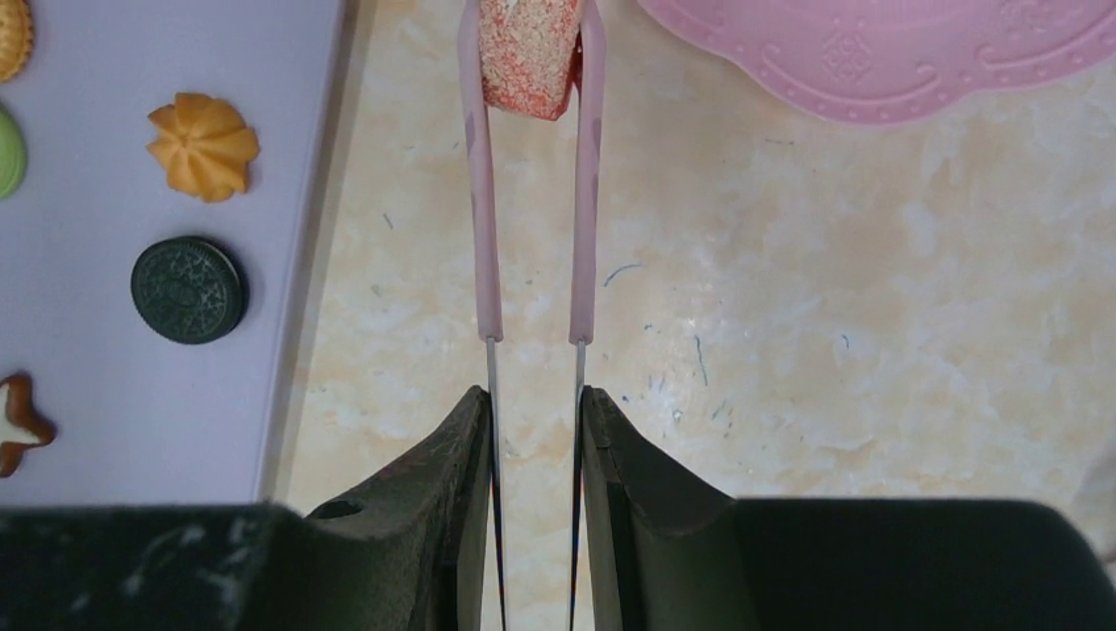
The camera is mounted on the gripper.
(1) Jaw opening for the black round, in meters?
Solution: ~0.048 m
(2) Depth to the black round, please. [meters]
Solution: ~0.239 m
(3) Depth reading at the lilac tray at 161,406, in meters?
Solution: ~0.263 m
